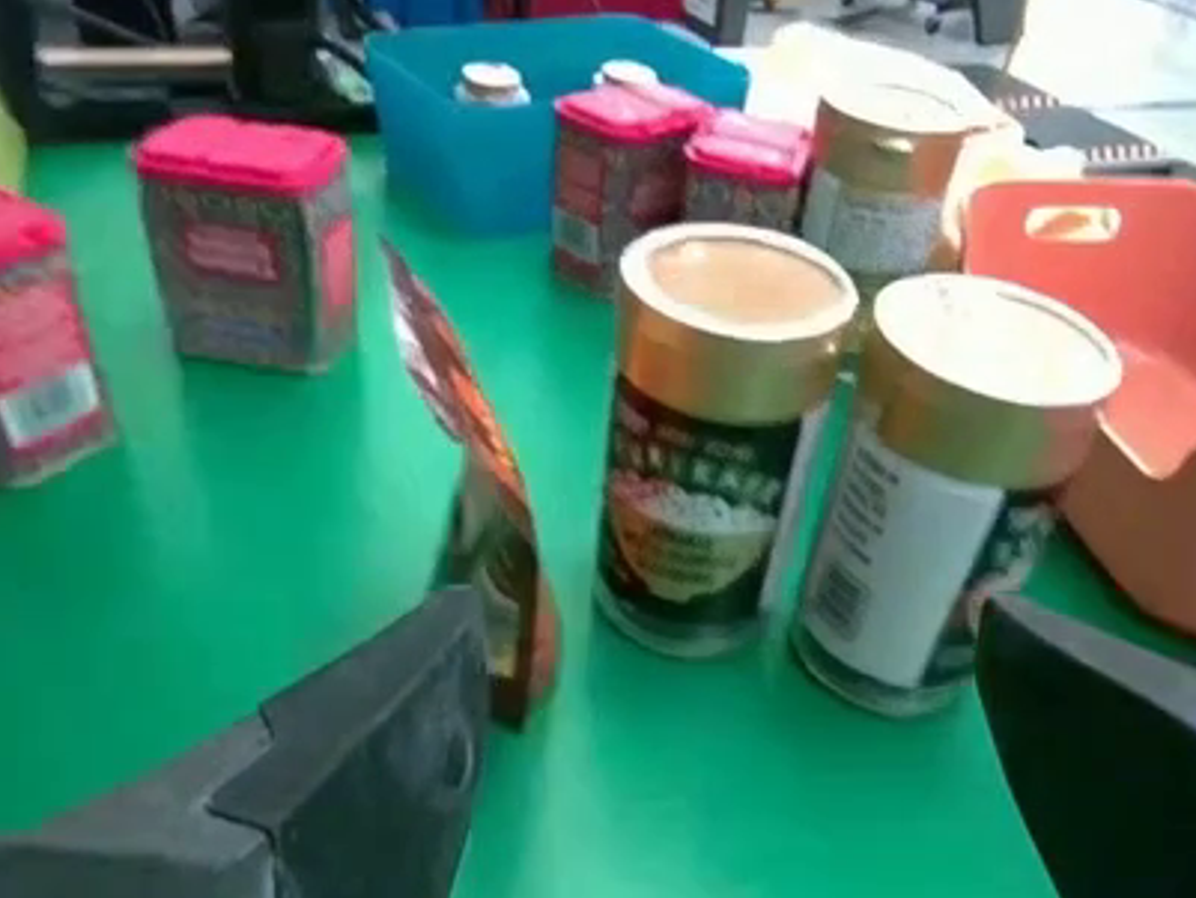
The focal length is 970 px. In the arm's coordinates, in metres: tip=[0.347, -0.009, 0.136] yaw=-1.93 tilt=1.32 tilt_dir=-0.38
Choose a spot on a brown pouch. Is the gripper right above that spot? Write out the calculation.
Brown pouch: pixel (475, 520)
Spot straight below the gripper: below the picture
Offset right in the picture ~ -0.049 m
Offset up in the picture ~ 0.105 m
Picture right, in the arm's axes = (cos(yaw), sin(yaw)) = (cos(-1.93), sin(-1.93)) = (-0.352, -0.936)
Picture up, in the arm's axes = (-sin(yaw), cos(yaw)) = (0.936, -0.352)
Move = offset right * picture right + offset up * picture up = -0.049 * (-0.352, -0.936) + 0.105 * (0.936, -0.352) = (0.116, 0.009) m
Target = tip + move = (0.347, -0.009) + (0.116, 0.009) = (0.463, 0.000) m
Length of the move = sqrt(0.116**2 + 0.009**2) = 0.116 m
Lined up (within 0.02 m)? 0.116 >= 0.02, so no
